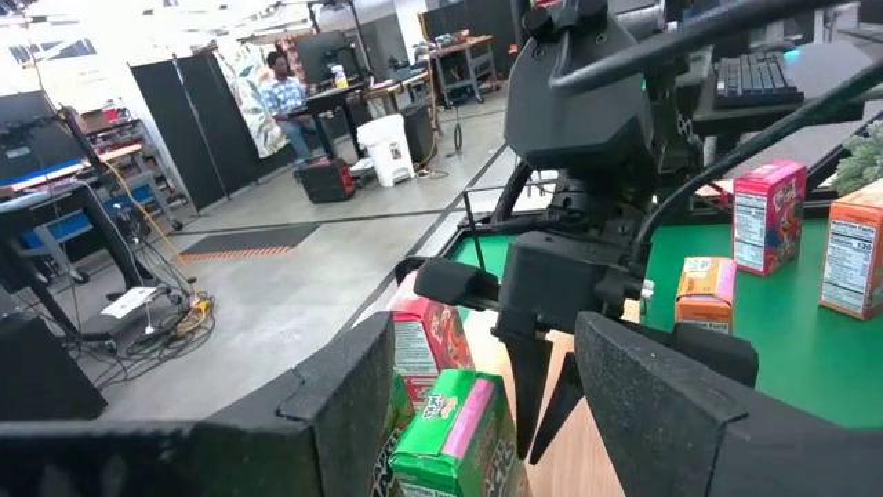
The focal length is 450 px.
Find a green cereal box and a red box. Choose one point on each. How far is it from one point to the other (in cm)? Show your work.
Green cereal box: at (455, 460), depth ≈ 22.6 cm
Red box: at (770, 188), depth ≈ 50.1 cm
Offset across the image ≈ 40.4 cm
Depth offset = 50.1 - 22.6 = 27.5 cm
Distance = √(offset across the image² + depth offset²) = √(40.4² + 27.5²) = 48.9 cm
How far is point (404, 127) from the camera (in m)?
4.627
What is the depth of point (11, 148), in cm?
306.9
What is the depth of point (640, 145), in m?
0.196
